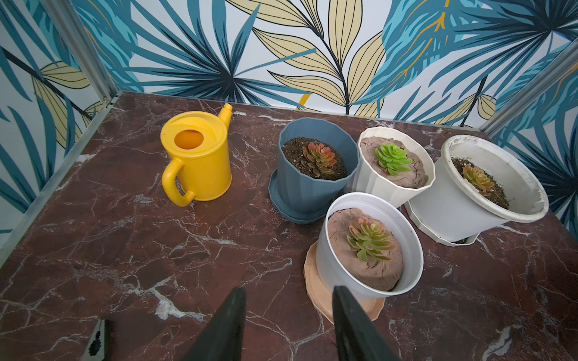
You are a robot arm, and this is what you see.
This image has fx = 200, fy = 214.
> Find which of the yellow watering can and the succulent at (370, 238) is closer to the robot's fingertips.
the succulent
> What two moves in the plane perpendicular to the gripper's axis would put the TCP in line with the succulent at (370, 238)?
right by 107 mm, then down by 97 mm
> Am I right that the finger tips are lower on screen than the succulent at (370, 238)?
yes
